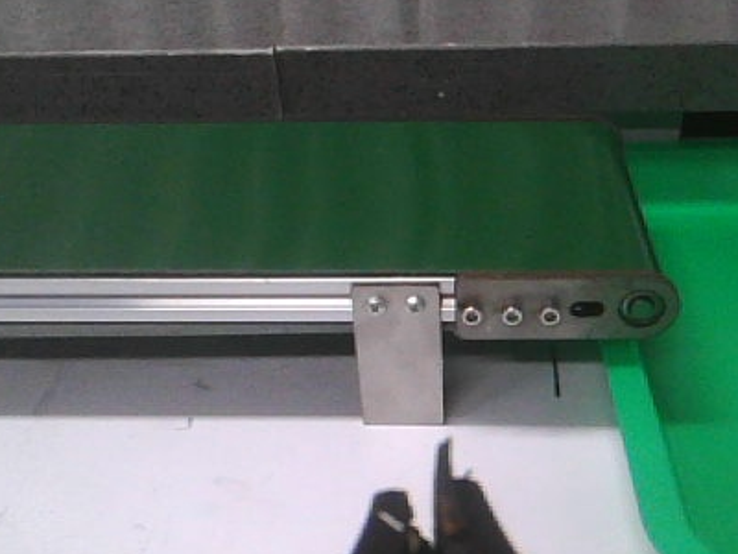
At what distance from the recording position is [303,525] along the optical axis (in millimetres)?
325

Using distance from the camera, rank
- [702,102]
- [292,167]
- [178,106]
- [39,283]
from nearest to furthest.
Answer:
1. [39,283]
2. [292,167]
3. [702,102]
4. [178,106]

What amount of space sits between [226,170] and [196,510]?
15.9 centimetres

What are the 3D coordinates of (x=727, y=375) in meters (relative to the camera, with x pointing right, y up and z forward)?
(0.152, -0.042, 0.379)

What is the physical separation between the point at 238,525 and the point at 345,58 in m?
0.27

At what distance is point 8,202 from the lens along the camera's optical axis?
15.97 inches

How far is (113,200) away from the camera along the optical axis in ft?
1.32

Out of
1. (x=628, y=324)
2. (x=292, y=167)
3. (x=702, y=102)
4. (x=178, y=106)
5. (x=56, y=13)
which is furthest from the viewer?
(x=56, y=13)

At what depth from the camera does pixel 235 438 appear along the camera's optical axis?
368 millimetres

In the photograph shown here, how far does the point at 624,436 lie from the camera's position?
312 millimetres

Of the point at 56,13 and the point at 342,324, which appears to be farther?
the point at 56,13

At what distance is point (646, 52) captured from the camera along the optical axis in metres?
0.48

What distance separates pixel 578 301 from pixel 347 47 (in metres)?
0.23

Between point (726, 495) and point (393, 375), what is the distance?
0.13 metres

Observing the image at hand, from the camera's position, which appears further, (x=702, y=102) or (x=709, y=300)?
(x=702, y=102)

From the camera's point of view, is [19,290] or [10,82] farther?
[10,82]

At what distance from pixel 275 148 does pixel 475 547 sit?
0.36m

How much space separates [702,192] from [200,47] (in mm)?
291

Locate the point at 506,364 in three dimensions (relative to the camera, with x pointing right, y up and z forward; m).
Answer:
(0.060, -0.038, 0.394)

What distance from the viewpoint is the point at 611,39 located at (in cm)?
48.4

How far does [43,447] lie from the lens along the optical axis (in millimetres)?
371

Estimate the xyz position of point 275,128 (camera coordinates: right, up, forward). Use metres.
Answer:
(-0.046, 0.074, 0.459)

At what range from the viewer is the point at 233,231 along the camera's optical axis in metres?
0.37
